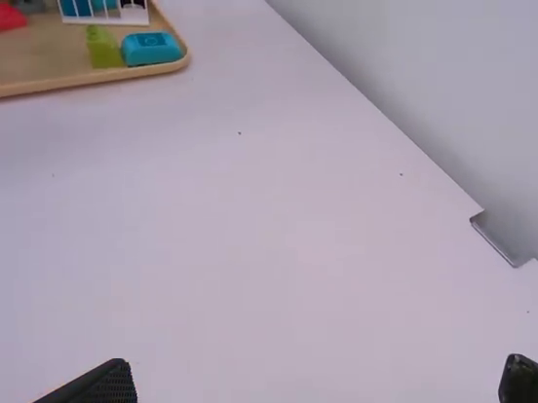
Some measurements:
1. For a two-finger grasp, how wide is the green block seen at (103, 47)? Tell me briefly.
Maybe 3.2 centimeters.
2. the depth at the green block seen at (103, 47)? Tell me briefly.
Depth: 40.3 centimeters.
